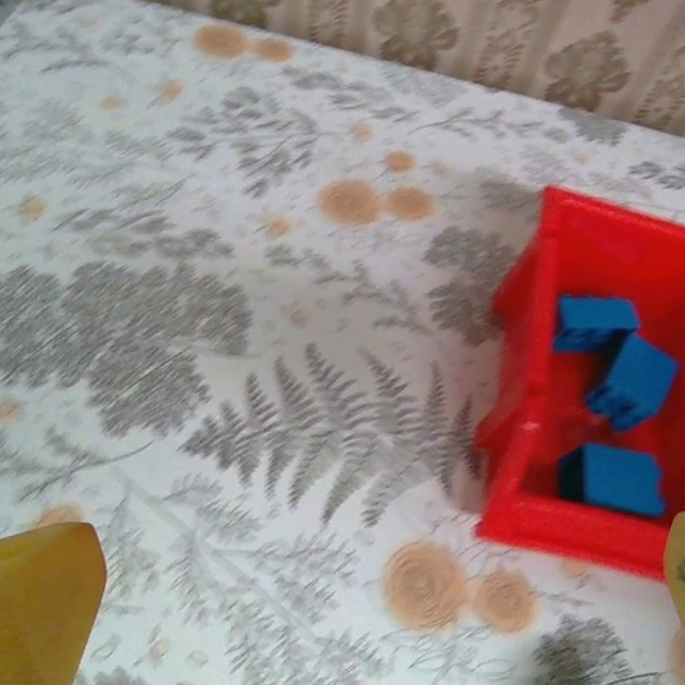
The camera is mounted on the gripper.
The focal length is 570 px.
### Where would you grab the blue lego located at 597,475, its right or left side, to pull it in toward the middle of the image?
Left.

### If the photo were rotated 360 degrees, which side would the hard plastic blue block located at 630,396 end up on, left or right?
Right.

